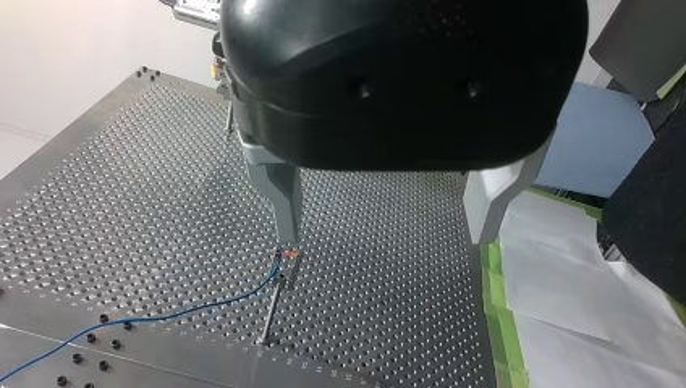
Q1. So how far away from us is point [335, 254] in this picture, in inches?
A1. About 32.3 in.

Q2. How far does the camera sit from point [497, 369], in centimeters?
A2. Around 72.5 cm.

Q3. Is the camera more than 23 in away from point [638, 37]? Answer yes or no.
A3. Yes.

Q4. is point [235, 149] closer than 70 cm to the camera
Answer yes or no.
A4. No.

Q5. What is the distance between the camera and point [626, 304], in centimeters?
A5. Roughly 95.1 cm.

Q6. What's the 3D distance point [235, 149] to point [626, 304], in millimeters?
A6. I get 820 mm.

